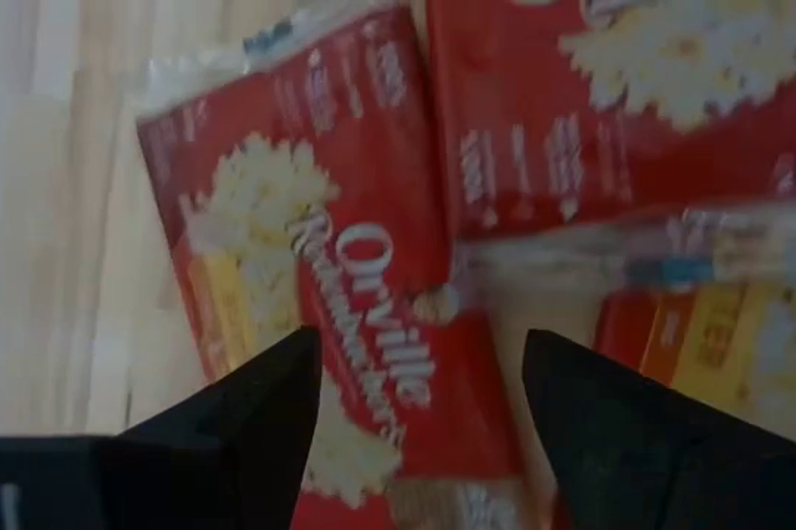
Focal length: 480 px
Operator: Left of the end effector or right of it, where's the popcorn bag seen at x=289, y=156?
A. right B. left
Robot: B
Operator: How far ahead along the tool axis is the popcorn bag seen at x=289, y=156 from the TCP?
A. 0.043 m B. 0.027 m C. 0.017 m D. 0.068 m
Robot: A
